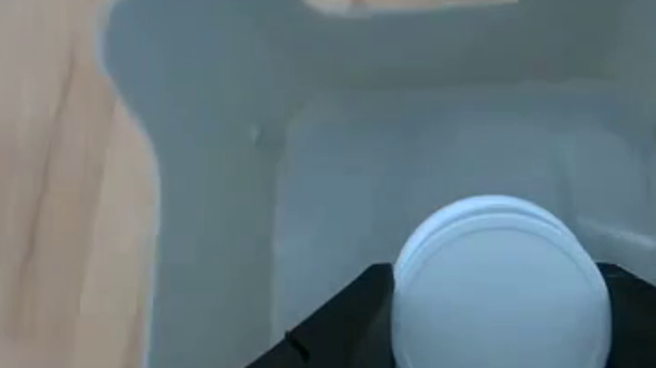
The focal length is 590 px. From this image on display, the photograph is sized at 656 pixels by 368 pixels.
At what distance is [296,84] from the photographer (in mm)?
197

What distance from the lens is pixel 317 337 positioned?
7.5 cm

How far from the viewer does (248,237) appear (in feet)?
0.635

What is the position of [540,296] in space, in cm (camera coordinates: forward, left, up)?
(8.5, -3.2, -1.7)

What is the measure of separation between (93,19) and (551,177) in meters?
0.188

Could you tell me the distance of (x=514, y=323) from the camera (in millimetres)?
86

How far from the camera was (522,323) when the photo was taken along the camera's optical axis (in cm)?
8.5

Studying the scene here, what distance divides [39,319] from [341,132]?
0.130 meters

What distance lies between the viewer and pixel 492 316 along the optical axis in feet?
0.284

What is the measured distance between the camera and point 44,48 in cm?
25.7

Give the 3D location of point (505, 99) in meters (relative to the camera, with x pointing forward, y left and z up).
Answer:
(0.182, -0.057, 0.027)

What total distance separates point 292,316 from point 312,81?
0.251ft

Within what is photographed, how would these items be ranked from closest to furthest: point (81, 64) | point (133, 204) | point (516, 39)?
point (516, 39) → point (133, 204) → point (81, 64)

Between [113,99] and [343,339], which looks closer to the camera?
[343,339]

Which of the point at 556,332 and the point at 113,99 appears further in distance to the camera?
the point at 113,99

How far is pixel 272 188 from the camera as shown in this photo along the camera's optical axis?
0.204 meters

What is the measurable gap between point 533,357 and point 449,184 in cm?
10.2

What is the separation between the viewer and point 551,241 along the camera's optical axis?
85mm

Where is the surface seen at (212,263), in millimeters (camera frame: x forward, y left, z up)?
(180, 33, -23)

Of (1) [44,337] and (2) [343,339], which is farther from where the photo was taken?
(1) [44,337]

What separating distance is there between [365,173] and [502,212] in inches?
4.21

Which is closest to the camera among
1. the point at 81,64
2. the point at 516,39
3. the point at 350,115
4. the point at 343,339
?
the point at 343,339
